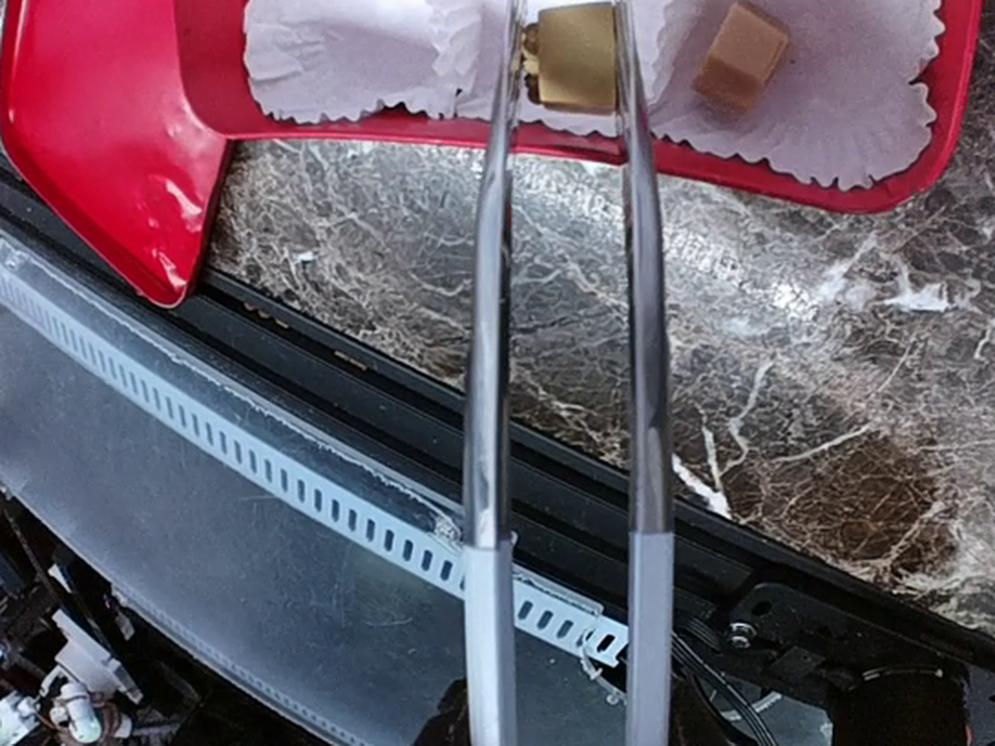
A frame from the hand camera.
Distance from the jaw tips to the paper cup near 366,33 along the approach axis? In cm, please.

13 centimetres

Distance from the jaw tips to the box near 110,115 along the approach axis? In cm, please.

18 centimetres

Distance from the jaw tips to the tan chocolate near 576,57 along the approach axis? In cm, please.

8 centimetres

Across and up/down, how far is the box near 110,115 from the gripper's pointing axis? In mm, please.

Left 210 millimetres, then up 108 millimetres

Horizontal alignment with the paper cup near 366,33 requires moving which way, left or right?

Left

